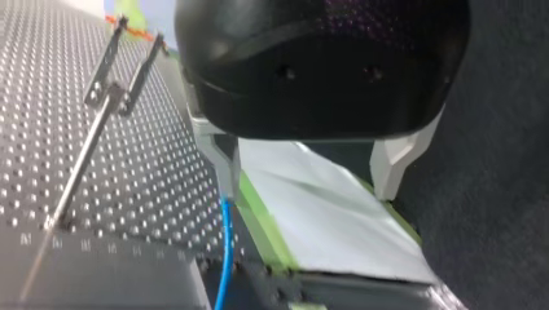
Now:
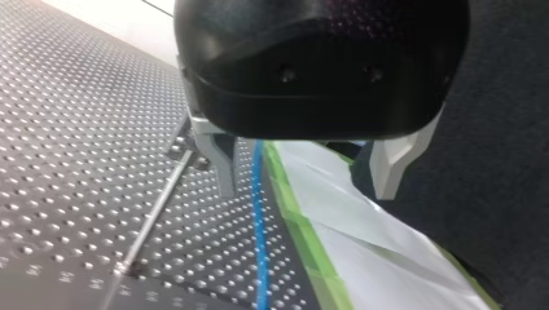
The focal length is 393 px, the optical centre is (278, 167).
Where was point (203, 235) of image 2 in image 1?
[134, 185]
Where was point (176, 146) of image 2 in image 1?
[93, 94]
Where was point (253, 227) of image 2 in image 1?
[184, 174]
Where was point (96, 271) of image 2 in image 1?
[24, 228]
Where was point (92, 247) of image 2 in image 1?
[16, 205]
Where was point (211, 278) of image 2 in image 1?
[145, 224]
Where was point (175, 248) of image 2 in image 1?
[105, 199]
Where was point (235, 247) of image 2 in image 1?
[167, 193]
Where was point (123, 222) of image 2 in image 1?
[47, 178]
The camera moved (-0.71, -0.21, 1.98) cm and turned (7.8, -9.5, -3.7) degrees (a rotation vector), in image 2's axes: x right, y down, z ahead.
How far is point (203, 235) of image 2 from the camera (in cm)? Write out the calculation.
Same point in image 1: (134, 185)
Lens distortion: small
With the camera's turn undone = (134, 185) rotated by (-7.8, 9.5, 3.7) degrees = (200, 230)
Shift in y = 230 − 235 = -5 px, too small to triangulate
Depth by eye ≈ 39.2 cm
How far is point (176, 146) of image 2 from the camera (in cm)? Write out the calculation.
Same point in image 1: (93, 94)
Lens distortion: small
With the camera's turn undone = (93, 94) rotated by (-7.8, 9.5, 3.7) degrees = (173, 142)
Shift in y = 142 − 146 = -4 px, too small to triangulate
Depth by eye ≈ 26.4 cm
